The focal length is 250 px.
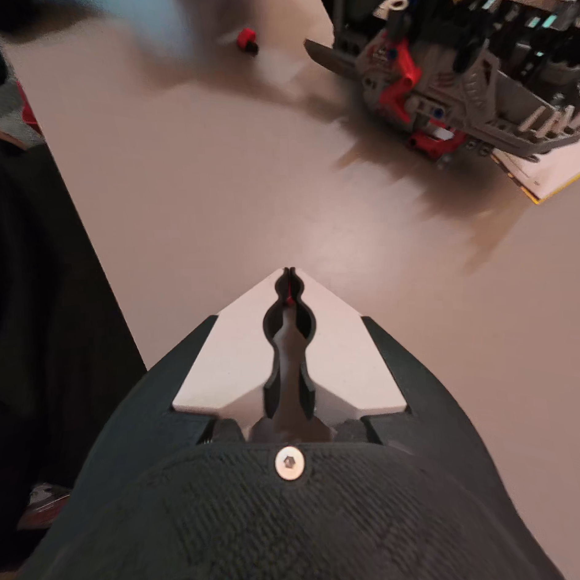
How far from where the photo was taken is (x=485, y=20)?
10.4 cm

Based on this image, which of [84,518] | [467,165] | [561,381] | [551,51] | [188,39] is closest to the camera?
[84,518]

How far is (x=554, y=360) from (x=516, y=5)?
173 mm

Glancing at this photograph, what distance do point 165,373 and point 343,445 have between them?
52mm

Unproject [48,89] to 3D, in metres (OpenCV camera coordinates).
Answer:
(-0.187, -0.155, 0.191)

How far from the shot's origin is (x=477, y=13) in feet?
0.343

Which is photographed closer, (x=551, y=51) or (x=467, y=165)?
(x=551, y=51)

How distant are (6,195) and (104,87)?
0.128m

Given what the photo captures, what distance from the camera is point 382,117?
17.9 cm

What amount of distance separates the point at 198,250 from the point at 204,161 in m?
0.067

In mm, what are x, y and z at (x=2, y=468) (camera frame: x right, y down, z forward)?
(-192, 119, 164)

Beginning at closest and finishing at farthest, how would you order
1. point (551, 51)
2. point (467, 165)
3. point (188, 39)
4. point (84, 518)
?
point (84, 518)
point (551, 51)
point (467, 165)
point (188, 39)

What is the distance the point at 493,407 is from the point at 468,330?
44 mm

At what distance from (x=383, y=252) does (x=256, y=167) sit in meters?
0.106

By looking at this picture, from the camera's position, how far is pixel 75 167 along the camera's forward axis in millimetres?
177

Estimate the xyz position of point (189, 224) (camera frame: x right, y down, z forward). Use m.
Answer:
(-0.068, -0.045, 0.167)

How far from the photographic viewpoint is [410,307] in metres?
0.152

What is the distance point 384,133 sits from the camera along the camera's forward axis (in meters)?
0.177

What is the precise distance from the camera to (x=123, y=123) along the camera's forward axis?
184 mm

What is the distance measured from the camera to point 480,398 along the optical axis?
14.0 centimetres

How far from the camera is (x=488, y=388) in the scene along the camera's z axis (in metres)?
0.141

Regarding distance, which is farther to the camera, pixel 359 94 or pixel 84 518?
pixel 359 94

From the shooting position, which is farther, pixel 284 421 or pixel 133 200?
pixel 133 200
